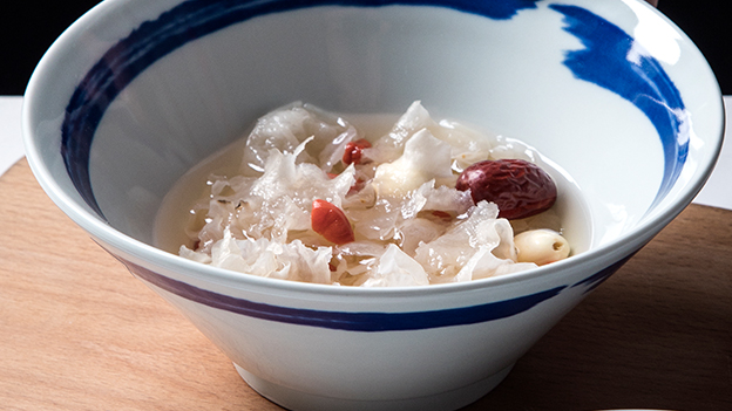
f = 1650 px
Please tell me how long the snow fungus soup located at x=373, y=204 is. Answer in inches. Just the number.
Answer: 5.2
